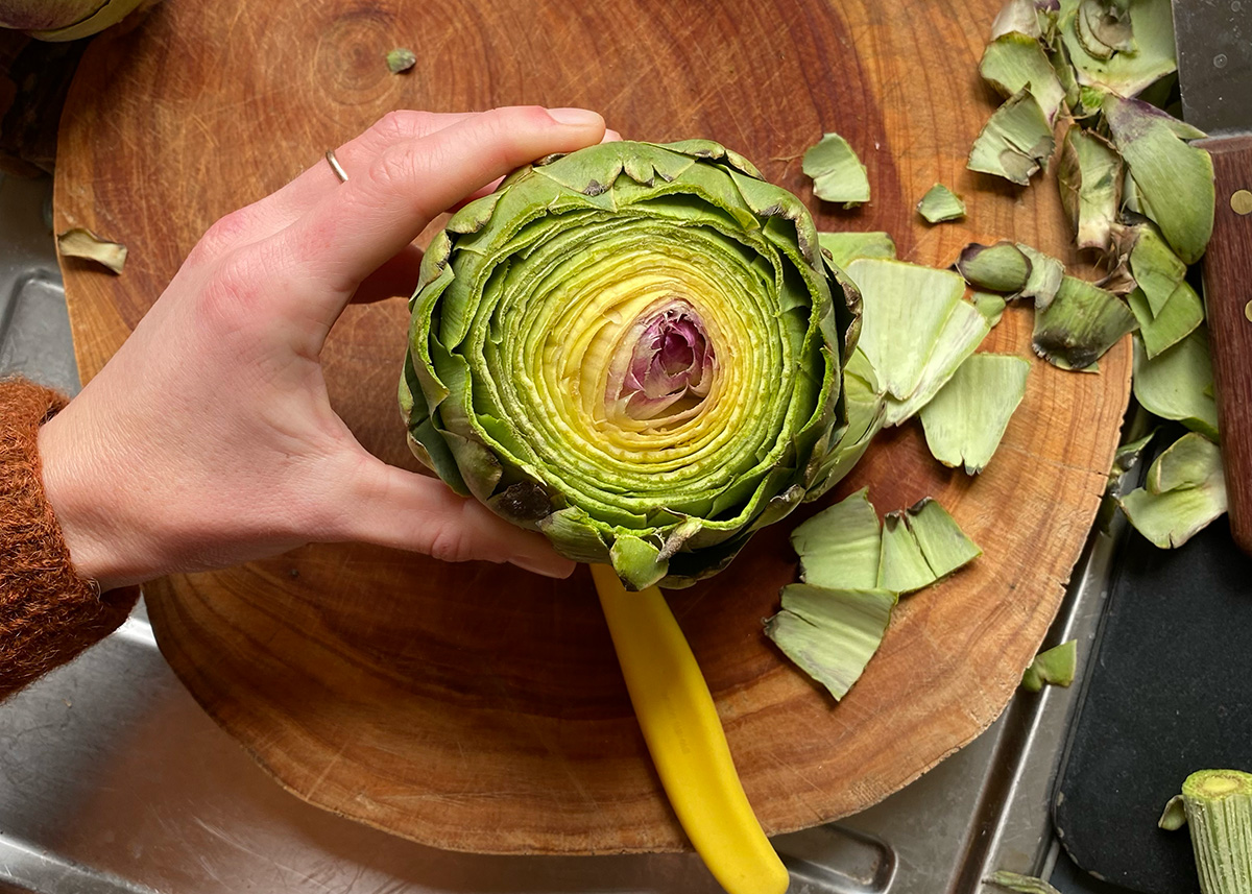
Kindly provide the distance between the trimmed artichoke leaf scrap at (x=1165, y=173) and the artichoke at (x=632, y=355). roughly 6.4 inches
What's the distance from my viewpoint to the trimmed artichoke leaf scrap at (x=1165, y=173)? Around 16.7 inches.
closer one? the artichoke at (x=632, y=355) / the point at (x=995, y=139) Looks like the artichoke at (x=632, y=355).
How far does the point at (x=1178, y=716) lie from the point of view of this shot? That's 17.9 inches.
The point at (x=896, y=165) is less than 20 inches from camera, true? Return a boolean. True
